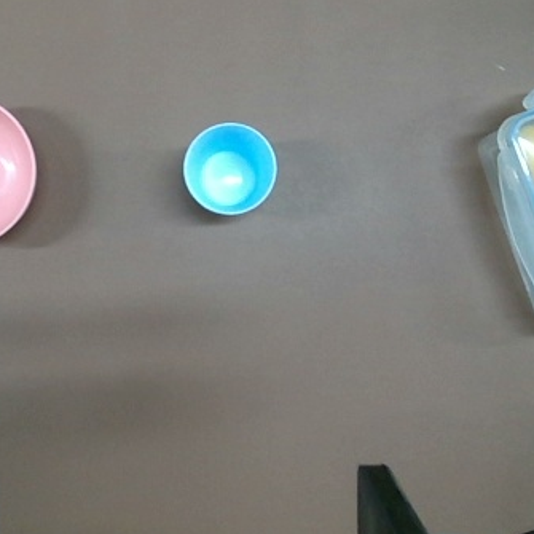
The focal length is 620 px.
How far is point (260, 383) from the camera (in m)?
0.597
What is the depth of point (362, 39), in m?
0.593
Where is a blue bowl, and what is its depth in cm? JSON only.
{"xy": [231, 168], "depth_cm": 58.7}
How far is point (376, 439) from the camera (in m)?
0.597
